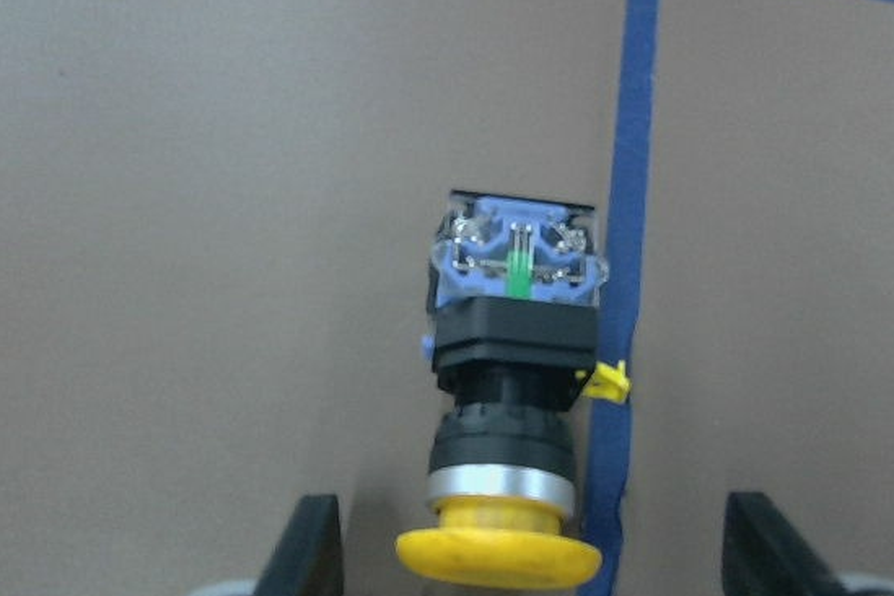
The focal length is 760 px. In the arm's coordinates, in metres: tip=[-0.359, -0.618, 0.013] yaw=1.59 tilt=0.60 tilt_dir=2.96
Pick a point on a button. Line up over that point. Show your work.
Button: pixel (513, 398)
Spot straight below the gripper: (531, 528)
Offset right in the image ≈ -0.007 m
Offset up in the image ≈ 0.022 m
Image right, in the arm's axes = (cos(yaw), sin(yaw)) = (cos(1.59), sin(1.59)) = (-0.019, 1.000)
Image up, in the arm's axes = (-sin(yaw), cos(yaw)) = (-1.000, -0.019)
Move = offset right × image right + offset up × image up = -0.007 × (-0.019, 1.000) + 0.022 × (-1.000, -0.019) = (-0.022, -0.007) m
Goal = tip + move = (-0.359, -0.618) + (-0.022, -0.007) = (-0.381, -0.625) m
Length of the move = √((-0.022)² + (-0.007)²) = 0.023 m
Lined up to begin with (within 0.02 m)? 0.023 ≥ 0.02, so no
